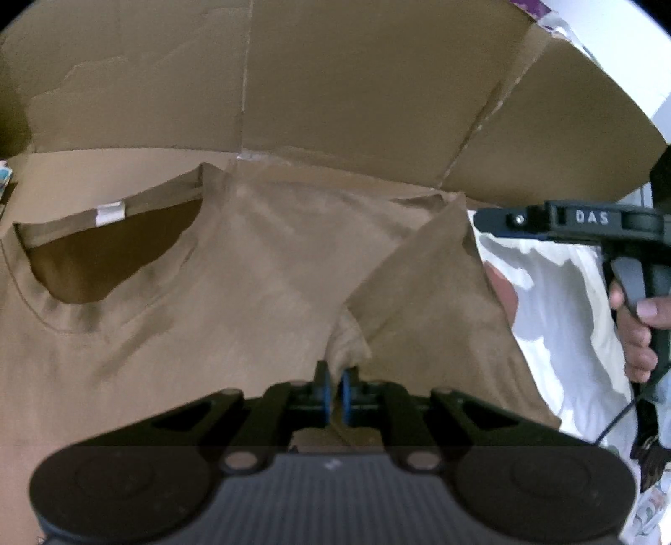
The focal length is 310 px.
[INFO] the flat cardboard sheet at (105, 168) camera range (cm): 21
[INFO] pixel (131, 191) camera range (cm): 22
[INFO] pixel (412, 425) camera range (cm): 7
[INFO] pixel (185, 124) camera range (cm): 21
